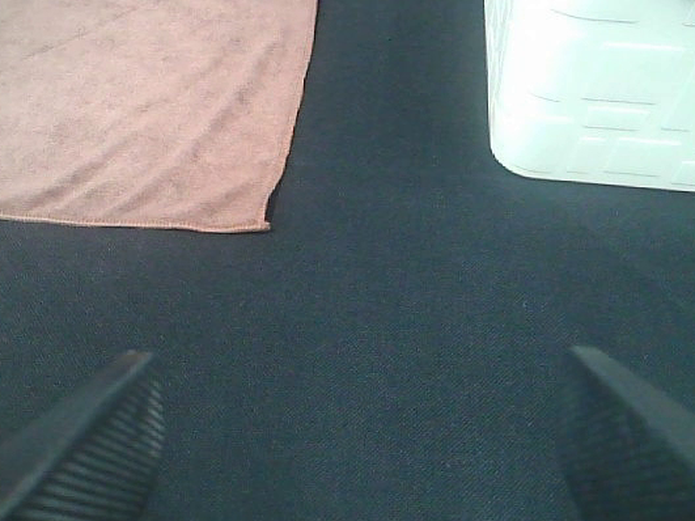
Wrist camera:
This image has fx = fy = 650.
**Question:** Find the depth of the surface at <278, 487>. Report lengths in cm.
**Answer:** 35.3 cm

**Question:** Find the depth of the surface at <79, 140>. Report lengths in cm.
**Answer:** 50.3 cm

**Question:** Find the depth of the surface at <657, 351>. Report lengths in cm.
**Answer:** 39.9 cm

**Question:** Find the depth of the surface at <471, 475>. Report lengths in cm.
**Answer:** 35.6 cm

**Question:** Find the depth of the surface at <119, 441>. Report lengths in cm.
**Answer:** 10.1 cm

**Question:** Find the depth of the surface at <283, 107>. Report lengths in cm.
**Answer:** 52.6 cm

